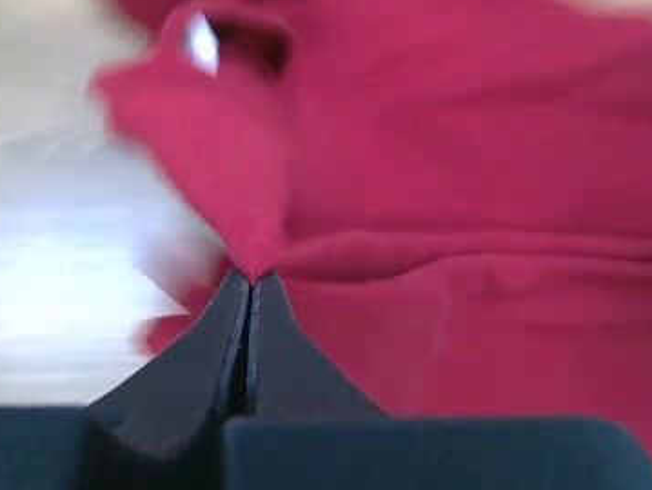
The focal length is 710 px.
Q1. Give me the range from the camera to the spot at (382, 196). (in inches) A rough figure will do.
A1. 17 inches or so.

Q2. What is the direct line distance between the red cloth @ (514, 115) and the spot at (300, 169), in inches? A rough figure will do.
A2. Best guess: 6 inches.

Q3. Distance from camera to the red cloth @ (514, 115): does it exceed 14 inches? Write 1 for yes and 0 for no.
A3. 1

